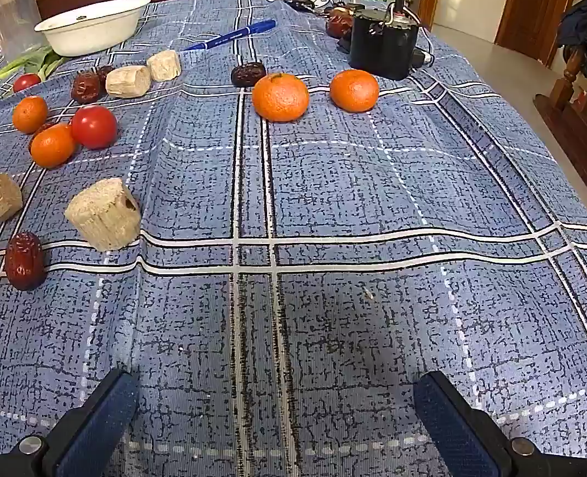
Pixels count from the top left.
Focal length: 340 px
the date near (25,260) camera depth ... 118 mm
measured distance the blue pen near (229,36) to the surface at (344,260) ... 301 mm
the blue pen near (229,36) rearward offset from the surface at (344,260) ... 172 mm
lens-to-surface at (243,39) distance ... 313 mm
